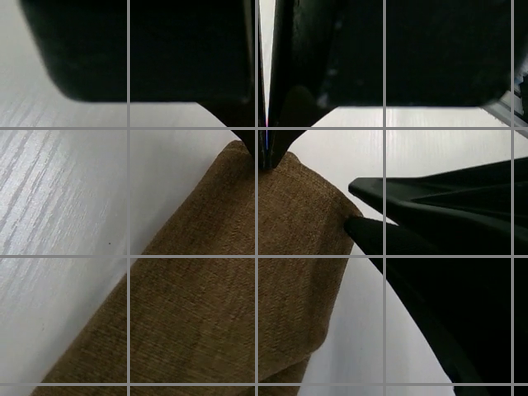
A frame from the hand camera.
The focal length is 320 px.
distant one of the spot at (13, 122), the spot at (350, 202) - the spot at (350, 202)
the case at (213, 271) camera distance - 13 centimeters
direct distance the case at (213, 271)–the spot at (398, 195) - 8 centimeters
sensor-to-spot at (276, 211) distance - 14 centimeters
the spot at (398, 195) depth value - 13 centimeters
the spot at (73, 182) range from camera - 13 centimeters
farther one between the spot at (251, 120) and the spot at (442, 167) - the spot at (442, 167)
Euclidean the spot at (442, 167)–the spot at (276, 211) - 17 centimeters
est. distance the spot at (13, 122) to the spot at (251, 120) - 11 centimeters
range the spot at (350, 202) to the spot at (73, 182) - 13 centimeters
